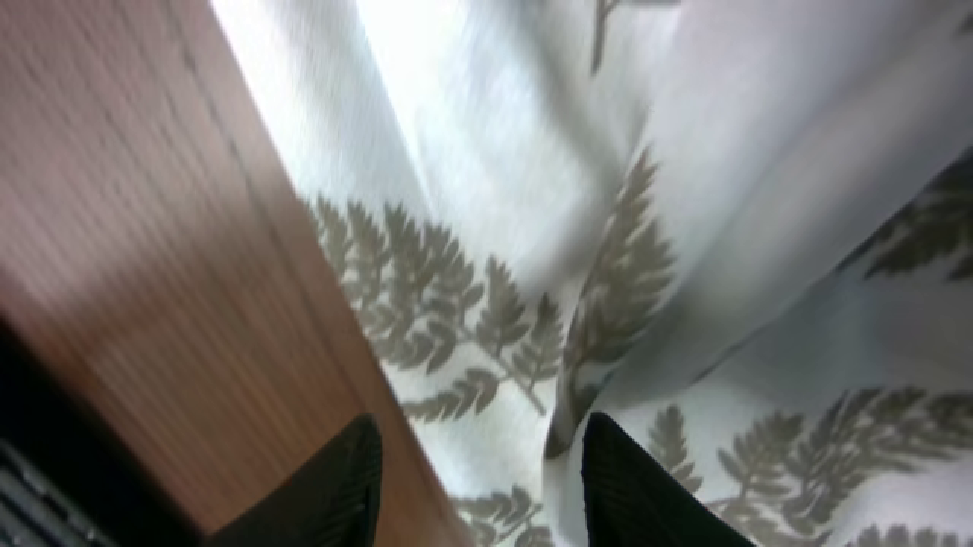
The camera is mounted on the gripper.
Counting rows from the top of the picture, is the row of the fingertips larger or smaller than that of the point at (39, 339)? larger
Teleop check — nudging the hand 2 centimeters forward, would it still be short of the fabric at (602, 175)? yes
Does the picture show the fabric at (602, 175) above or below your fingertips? above
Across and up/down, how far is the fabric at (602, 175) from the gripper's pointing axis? right by 2.6 centimeters, up by 4.6 centimeters
